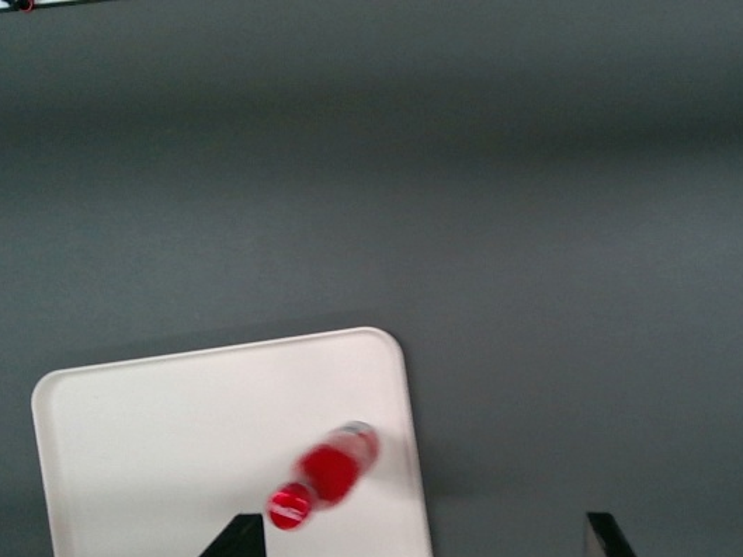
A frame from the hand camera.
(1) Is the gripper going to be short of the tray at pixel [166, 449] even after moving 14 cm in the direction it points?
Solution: Yes
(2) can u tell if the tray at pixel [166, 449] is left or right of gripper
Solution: For the tray at pixel [166, 449], it's left.
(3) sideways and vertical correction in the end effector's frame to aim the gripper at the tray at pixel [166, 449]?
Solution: It's 26.4 cm left and 9.8 cm down.
